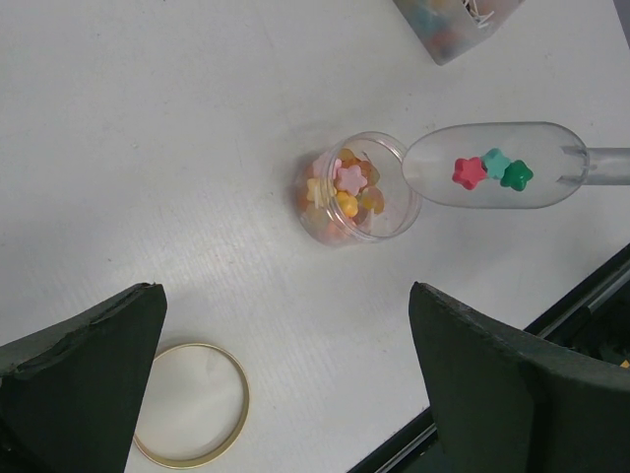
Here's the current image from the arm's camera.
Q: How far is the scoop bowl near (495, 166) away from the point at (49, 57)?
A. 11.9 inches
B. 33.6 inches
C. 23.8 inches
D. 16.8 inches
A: A. 11.9 inches
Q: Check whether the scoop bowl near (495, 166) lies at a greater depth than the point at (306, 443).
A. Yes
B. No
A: B. No
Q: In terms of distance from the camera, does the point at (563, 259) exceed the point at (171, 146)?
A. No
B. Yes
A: B. Yes
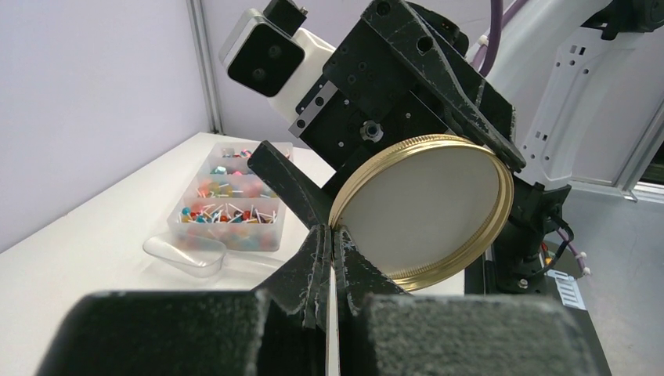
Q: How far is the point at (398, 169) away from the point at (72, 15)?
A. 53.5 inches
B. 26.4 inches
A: B. 26.4 inches
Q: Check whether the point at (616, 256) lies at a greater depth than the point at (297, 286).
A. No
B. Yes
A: B. Yes
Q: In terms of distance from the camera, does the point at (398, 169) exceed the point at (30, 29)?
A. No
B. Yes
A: A. No
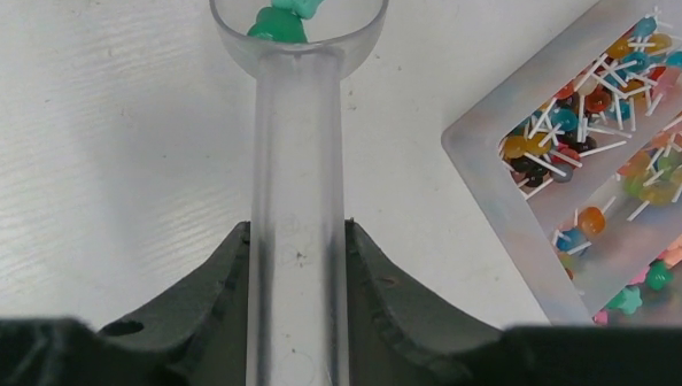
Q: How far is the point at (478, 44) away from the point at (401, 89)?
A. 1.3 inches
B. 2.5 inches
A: B. 2.5 inches
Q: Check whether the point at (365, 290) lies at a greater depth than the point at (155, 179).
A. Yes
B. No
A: B. No
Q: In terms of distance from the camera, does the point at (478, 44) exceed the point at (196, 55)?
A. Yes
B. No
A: A. Yes
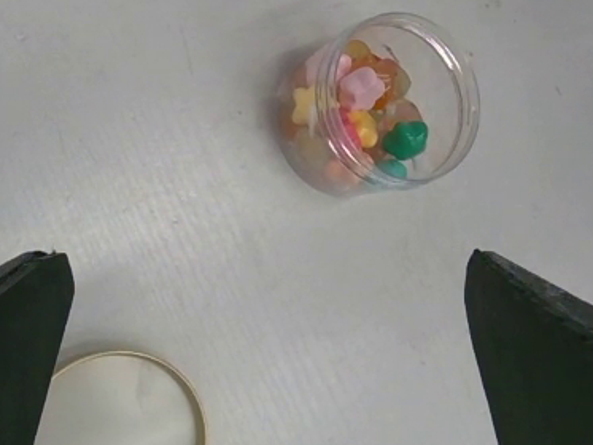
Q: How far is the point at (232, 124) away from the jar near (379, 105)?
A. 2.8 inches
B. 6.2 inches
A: A. 2.8 inches
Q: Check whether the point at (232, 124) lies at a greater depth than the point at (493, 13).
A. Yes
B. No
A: B. No
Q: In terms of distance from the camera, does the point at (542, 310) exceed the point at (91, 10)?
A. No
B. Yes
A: A. No
